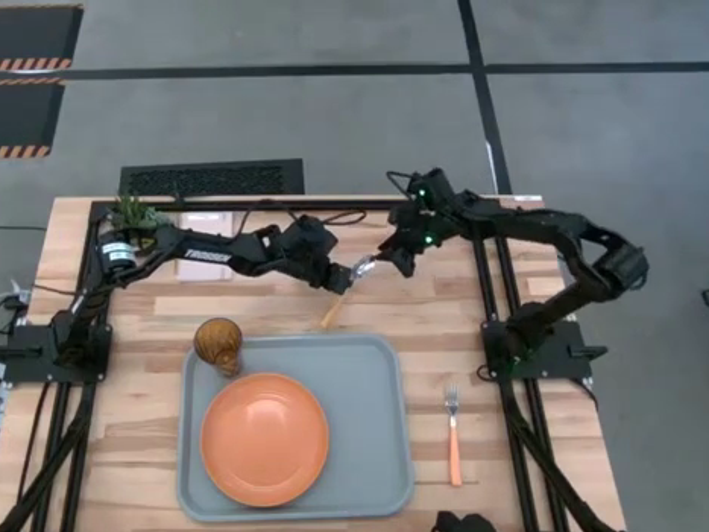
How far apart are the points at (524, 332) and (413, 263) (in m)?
0.238
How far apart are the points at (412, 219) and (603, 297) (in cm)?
37.3
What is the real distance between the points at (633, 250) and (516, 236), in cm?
16.2
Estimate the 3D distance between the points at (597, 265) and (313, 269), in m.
0.482
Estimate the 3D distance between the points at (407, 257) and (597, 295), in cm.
34.2
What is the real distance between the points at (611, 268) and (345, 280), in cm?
42.8
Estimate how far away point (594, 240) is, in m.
0.729
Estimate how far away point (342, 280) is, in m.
0.925
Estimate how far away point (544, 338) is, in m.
0.948
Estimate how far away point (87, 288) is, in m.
0.817
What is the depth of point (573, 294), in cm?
76.1
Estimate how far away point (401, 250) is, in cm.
95.4
